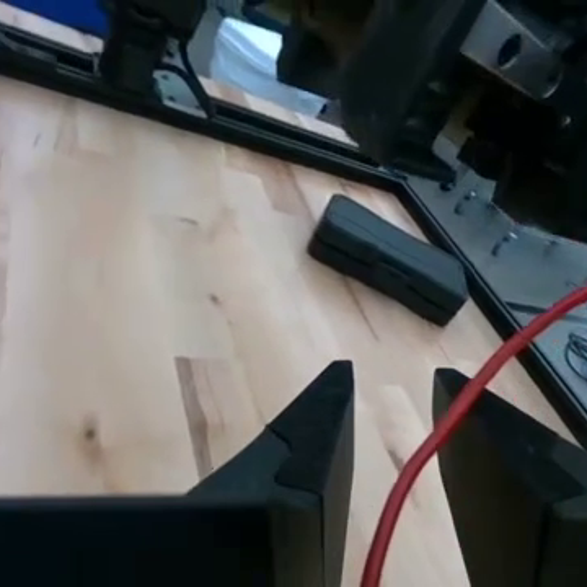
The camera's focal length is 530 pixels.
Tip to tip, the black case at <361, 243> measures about 15.5 cm.
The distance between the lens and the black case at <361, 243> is 48.7 cm.
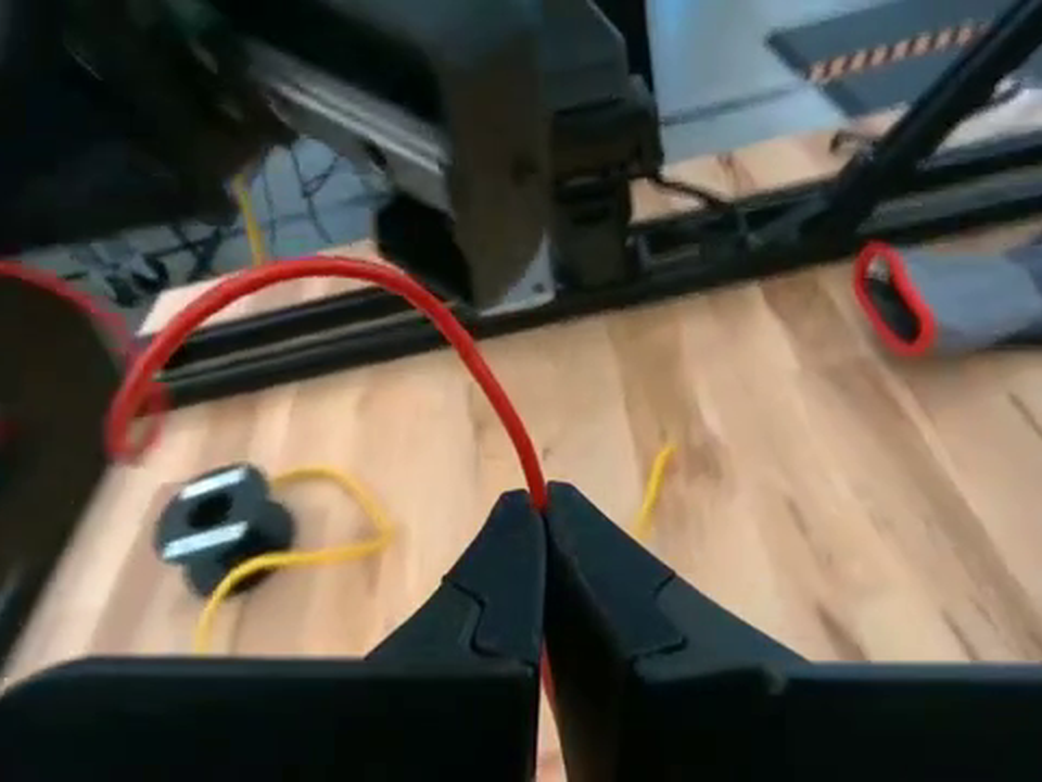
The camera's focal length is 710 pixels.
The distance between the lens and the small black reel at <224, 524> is 36.6 cm.
